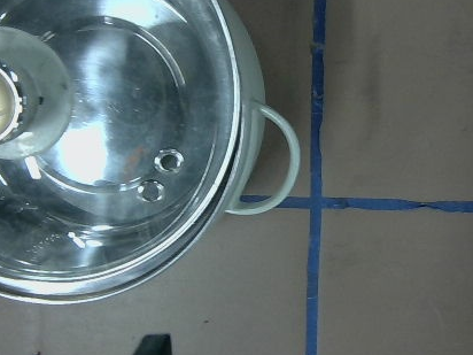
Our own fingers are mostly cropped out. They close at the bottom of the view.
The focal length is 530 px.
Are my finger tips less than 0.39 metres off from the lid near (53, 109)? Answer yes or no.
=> yes
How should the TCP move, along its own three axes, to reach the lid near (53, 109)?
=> left by 0.136 metres; up by 0.067 metres; forward by 0.121 metres
